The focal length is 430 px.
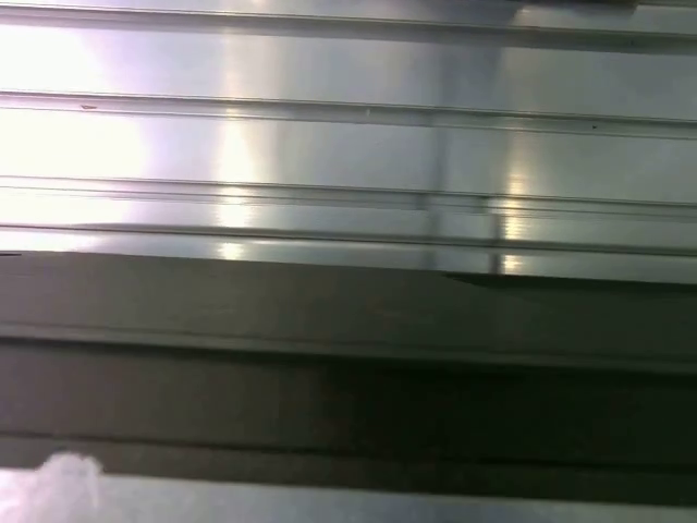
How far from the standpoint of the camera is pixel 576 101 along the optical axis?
0.202 m

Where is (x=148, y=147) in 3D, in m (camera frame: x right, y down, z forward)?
(-0.094, -0.056, 0.202)

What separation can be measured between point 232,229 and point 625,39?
0.209 metres

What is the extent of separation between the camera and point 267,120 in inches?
8.06

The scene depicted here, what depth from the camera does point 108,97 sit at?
19.9 cm

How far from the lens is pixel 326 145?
0.207 m

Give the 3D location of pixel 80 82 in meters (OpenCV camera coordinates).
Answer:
(-0.124, -0.086, 0.197)

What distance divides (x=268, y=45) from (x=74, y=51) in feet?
0.293

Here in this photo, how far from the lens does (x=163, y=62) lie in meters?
0.196

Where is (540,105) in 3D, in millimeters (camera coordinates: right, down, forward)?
(91, -76, 201)

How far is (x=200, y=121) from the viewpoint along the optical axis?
202mm

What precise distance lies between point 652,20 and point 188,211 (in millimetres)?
239

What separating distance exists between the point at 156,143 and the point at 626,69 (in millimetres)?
225

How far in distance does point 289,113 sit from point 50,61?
0.368ft

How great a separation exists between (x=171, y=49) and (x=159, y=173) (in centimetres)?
5.7

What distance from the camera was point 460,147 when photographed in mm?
209

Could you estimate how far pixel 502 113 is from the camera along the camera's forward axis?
202 millimetres

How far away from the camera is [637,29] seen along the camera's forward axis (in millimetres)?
200
